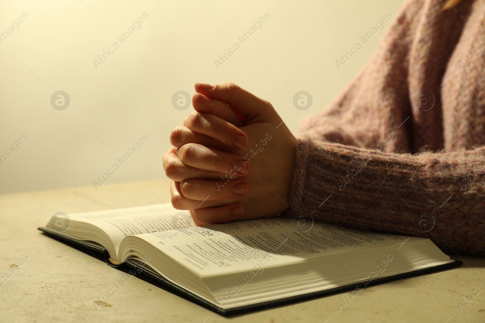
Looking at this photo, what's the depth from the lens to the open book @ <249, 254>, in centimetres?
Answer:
35.2 centimetres or so.
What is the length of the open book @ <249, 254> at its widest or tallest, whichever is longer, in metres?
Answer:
Roughly 0.297 metres.
